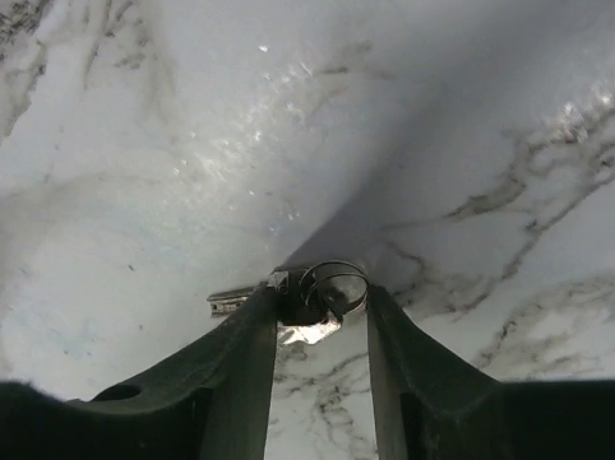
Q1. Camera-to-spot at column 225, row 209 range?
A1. Approximately 0.151 meters

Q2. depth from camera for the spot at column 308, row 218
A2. Approximately 0.146 meters

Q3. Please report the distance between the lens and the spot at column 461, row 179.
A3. Approximately 0.130 meters

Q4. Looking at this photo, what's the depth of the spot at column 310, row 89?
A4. Approximately 0.130 meters

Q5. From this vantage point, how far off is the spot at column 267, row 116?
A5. Approximately 0.136 meters

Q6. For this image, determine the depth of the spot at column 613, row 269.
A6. Approximately 0.129 meters

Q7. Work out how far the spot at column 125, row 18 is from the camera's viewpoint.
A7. Approximately 0.135 meters

